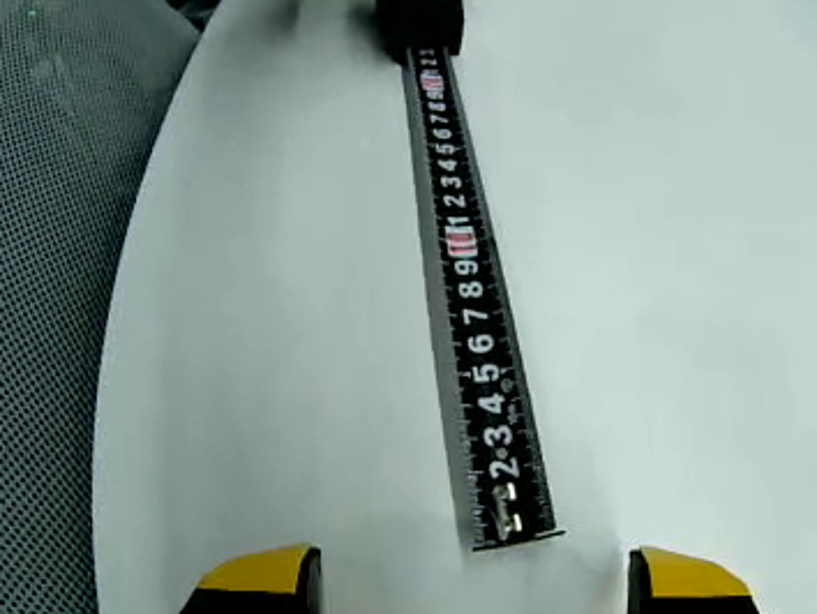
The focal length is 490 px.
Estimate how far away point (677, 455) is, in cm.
14.7
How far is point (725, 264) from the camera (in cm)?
17.6
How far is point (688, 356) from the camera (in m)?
0.161
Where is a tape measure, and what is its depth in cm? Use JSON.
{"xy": [501, 485], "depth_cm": 14.2}
